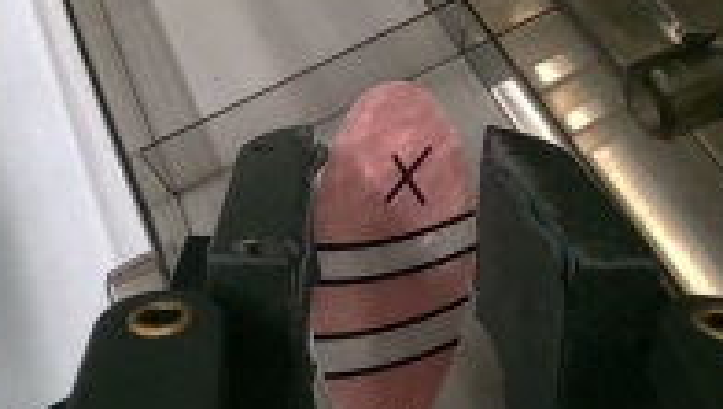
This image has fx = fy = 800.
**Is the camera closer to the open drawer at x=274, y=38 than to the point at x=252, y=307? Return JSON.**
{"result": false}

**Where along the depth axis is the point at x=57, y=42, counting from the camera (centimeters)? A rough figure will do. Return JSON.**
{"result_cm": 18}

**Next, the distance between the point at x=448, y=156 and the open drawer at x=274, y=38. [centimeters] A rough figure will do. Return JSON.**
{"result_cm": 9}

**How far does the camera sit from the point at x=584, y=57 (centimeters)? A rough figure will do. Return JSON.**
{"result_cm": 16}

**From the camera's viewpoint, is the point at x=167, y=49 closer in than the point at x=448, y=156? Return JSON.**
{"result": false}

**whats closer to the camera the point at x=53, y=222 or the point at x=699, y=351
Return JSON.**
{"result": "point at x=699, y=351"}

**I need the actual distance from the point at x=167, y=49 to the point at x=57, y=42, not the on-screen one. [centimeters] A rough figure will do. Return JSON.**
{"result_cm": 3}

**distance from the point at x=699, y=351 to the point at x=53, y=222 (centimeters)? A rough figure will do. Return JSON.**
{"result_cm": 13}

